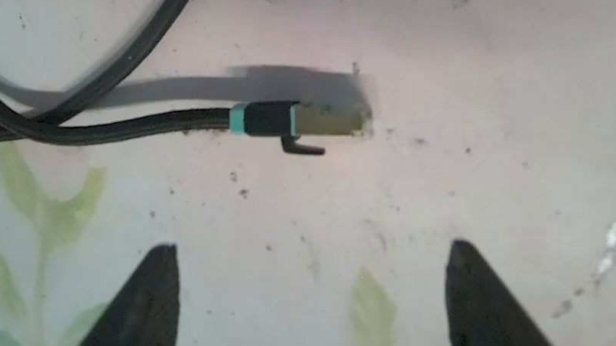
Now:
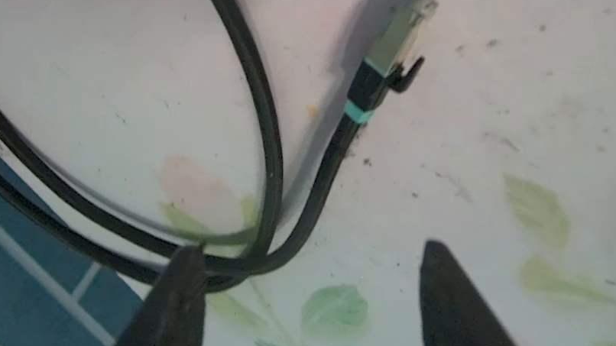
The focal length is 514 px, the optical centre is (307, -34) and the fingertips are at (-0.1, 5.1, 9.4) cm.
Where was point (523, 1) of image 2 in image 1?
[464, 119]
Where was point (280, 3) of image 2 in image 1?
[256, 1]
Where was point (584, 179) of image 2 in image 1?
[427, 307]
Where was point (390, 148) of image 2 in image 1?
[274, 189]
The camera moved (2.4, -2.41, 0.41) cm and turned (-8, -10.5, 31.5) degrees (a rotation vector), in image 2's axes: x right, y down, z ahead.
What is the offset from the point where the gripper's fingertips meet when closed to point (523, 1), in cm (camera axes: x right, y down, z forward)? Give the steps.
Match in image 1: (464, 119)
Lens distortion: small
Without the rotation = (464, 119) rotated by (8, 10.5, -31.5) degrees = (609, -80)
Parallax in x = 609 − 523 = 86 px
Pixels from centre = 609 − 307 = 302 px
Depth = (focal length × move right − pixels from centre × move ahead) ÷ parallax = (514 × 2.4 − 302 × 0.41) ÷ 86 = (1233.6 − 123.82) ÷ 86 = 1109.78 ÷ 86 = 12.9 cm
Right of the camera = (x − centre x) × depth ÷ focal length = (523 − 307) × 12.9 ÷ 514 = 5.4 cm
Down from the camera = (y − centre y) × depth ÷ focal length = (1 − (-34)) × 12.9 ÷ 514 = 0.9 cm
Offset = (right, down, depth) − fingertips = (5.4, 0.9, 12.9) − (-0.1, 5.1, 9.4) = (5.5, -4.2, 3.5) cm
Is that point where the fingertips would close? no
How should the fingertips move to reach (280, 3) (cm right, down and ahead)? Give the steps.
Match in image 1: (256, 1)
Lens distortion: small
Without the rotation = (256, 1) rotated by (8, 10.5, -31.5) degrees = (352, -71)
Parallax in y = -71 − 3 = -74 px
Pixels from centre = -71 − (-34) = -37 px
Depth = (focal length × move down − pixels from centre × move ahead) ÷ parallax = (514 × (-2.41) − (-37) × 0.41) ÷ (-74) = (-1238.74 − (-15.17)) ÷ (-74) = -1223.57 ÷ (-74) = 16.5 cm
Right of the camera = (x − centre x) × depth ÷ focal length = (280 − 307) × 16.5 ÷ 514 = -0.9 cm
Down from the camera = (y − centre y) × depth ÷ focal length = (3 − (-34)) × 16.5 ÷ 514 = 1.2 cm
Offset = (right, down, depth) − fingertips = (-0.9, 1.2, 16.5) − (-0.1, 5.1, 9.4) = (-0.8, -3.9, 7.1) cm
Is that point where the fingertips would close? no
